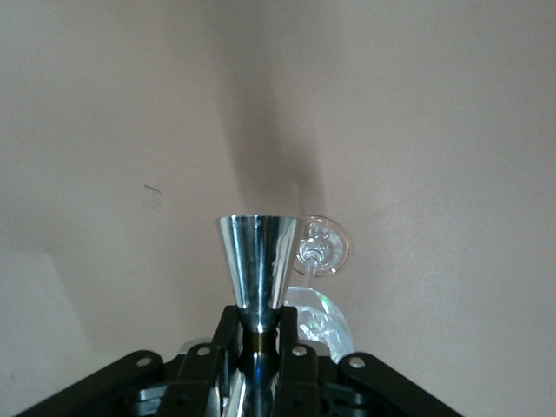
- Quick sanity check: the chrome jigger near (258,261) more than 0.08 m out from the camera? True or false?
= true
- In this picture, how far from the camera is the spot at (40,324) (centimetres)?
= 48
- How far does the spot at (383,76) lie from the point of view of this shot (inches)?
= 11
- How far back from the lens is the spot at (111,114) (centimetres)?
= 33
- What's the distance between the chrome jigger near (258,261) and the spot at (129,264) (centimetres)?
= 32
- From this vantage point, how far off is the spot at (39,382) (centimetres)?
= 54
